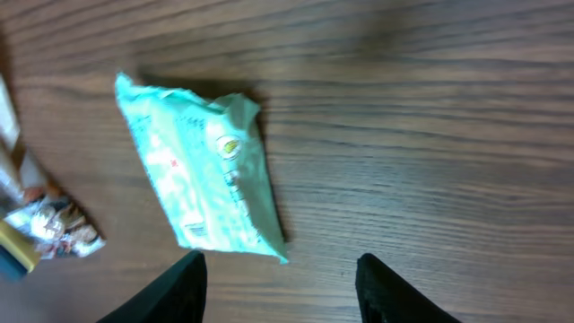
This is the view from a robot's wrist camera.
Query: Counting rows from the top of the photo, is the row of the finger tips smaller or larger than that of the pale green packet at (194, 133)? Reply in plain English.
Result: The row number is larger for the finger tips.
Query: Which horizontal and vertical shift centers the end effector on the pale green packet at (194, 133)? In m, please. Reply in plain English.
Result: Aligning the claw with the pale green packet in the gripper's own frame takes 0.042 m to the left and 0.026 m up.
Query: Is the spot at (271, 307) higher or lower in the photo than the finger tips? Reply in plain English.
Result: In the photo, the spot at (271, 307) appears lower than the finger tips.
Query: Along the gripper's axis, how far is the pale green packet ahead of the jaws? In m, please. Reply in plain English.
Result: Projected onto the approach axis, the distance from the fingertips to the pale green packet comes to 0.056 m.
